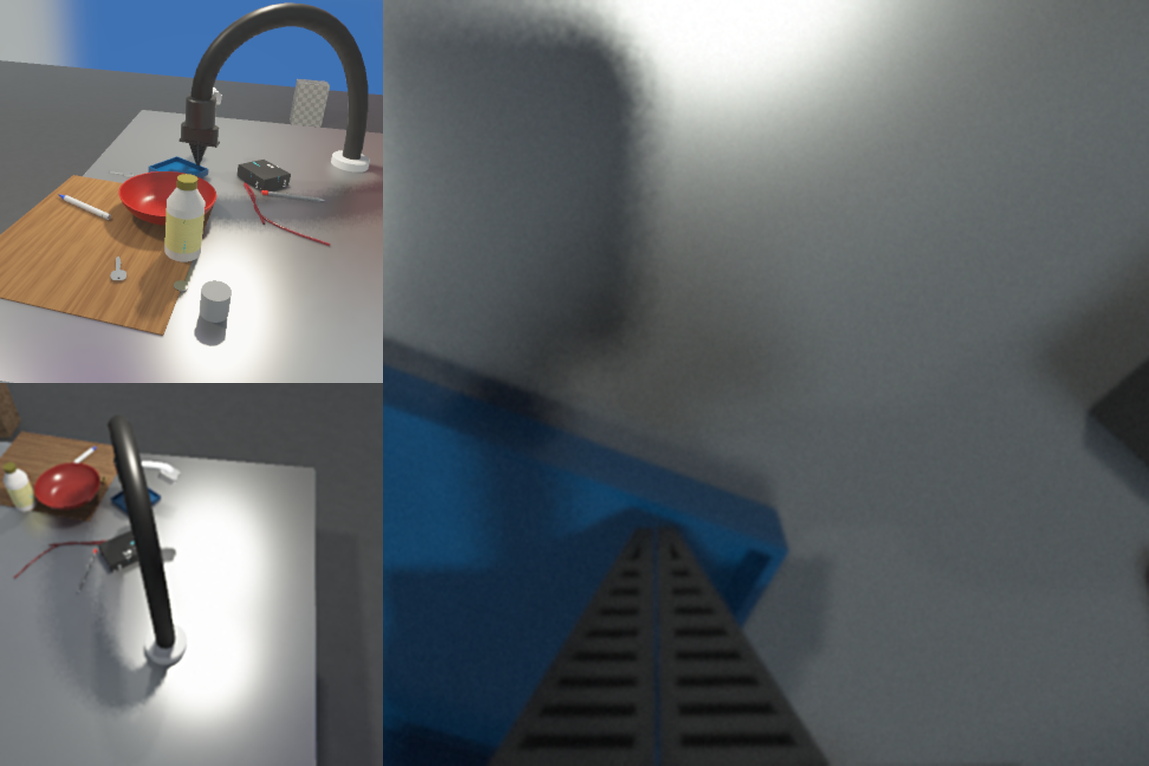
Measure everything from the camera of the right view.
- Say the depth of the tray at (442, 566). In millimetres, please. Answer in a sentence.
- By my estimate, the tray at (442, 566) is 157 millimetres from the camera.
- Find the distance between point (639, 145) and the camera. In millimetres, please. Tell me briefly.
- The depth of point (639, 145) is 131 millimetres.
- Where along the depth axis is point (996, 520), counting from the camera (millimetres)? Tell me briefly.
- Point (996, 520) lies at roughly 175 millimetres from the camera.
- Where along the depth axis is point (913, 173), counting from the camera (millimetres)? Tell me briefly.
- In camera coordinates, point (913, 173) has a depth of 141 millimetres.
